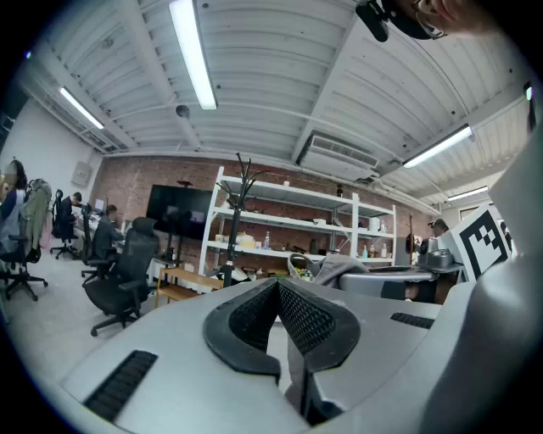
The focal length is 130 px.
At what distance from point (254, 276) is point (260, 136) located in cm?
222.2

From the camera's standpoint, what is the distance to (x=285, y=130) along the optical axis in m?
1.842

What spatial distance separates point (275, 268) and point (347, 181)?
2171 millimetres

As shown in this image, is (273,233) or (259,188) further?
(273,233)

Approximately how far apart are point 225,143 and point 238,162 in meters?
0.550

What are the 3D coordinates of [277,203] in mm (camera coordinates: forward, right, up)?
(2231, 63, 232)

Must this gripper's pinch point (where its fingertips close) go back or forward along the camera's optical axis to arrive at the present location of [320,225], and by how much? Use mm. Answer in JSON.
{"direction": "forward", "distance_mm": 1475}

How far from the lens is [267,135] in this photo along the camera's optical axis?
1.991m

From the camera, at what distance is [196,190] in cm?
163.0

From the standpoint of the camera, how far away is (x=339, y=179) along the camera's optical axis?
2.307 m

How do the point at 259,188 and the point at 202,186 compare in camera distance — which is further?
the point at 202,186

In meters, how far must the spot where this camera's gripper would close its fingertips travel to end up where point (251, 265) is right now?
2.080

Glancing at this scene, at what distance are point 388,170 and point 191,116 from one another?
12.268 feet

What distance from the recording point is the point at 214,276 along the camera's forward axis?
4.523 feet

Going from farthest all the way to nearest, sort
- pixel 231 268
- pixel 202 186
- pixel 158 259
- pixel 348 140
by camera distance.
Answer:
pixel 202 186
pixel 348 140
pixel 158 259
pixel 231 268

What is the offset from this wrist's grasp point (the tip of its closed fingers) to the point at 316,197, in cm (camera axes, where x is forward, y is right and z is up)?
(159.7, 57.8, 31.8)

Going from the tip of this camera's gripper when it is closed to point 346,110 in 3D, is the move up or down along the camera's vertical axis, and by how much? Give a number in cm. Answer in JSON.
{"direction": "up", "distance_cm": 142.0}

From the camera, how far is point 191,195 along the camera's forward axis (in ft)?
5.308

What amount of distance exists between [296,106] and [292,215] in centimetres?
168.2

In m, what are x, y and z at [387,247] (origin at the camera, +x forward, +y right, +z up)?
(2.336, 2.588, -0.730)

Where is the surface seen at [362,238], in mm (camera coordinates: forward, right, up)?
(2253, 1767, -450)

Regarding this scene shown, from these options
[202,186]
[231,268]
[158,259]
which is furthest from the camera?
[202,186]

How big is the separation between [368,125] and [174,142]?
3.640m

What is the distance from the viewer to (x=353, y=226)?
1648 millimetres

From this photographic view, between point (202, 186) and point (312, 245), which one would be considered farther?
point (202, 186)

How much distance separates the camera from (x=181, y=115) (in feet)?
3.741

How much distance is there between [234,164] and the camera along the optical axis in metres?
2.255
